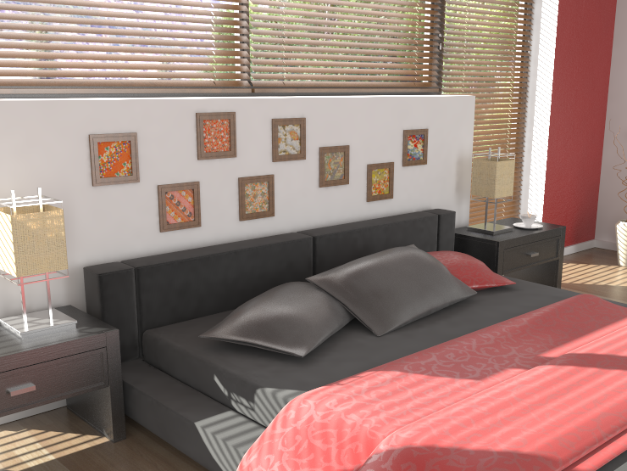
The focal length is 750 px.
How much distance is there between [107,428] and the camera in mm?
2757

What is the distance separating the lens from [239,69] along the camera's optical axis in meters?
3.71

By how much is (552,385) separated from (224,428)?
106 cm

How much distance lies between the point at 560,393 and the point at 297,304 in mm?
1066

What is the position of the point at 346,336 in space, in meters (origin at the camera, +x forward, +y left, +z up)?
(2.94, -0.13, -0.40)

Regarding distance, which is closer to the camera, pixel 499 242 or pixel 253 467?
pixel 253 467

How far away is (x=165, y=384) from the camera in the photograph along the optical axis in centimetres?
278

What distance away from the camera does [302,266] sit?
355 centimetres

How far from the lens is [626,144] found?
18.6 feet

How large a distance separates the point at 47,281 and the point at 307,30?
79.5 inches

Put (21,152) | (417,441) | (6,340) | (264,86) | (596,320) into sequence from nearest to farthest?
(417,441) → (6,340) → (21,152) → (596,320) → (264,86)

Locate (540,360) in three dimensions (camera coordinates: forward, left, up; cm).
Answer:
(260, -80, -44)

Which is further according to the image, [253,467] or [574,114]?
[574,114]

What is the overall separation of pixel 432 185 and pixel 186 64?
159 centimetres

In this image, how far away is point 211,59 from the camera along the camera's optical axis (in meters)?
3.61

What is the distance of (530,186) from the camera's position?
5438mm

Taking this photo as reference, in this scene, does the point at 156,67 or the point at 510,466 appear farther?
the point at 156,67

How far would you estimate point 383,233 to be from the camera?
153 inches

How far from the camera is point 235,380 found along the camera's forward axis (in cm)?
255

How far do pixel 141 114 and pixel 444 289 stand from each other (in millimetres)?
1467

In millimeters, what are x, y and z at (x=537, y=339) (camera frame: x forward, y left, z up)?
(2804, -851, -396)

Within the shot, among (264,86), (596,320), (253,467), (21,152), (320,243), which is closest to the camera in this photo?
(253,467)

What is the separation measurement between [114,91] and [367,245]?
55.4 inches
